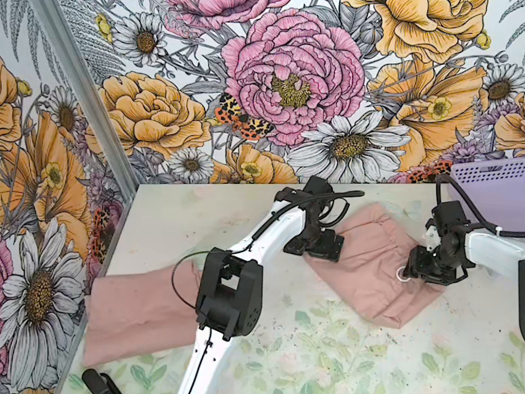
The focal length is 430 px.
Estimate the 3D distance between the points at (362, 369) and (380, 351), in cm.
5.8
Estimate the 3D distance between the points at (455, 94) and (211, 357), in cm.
82.0
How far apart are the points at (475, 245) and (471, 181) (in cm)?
54.1
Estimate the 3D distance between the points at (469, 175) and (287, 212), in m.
0.663
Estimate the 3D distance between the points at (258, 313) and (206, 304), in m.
0.084
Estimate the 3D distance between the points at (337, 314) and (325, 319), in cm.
3.0
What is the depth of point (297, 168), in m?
1.232
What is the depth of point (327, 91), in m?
1.046
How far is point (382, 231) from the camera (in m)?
1.071
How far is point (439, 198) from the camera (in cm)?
95.4
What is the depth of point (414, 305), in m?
0.974
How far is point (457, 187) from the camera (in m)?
0.804
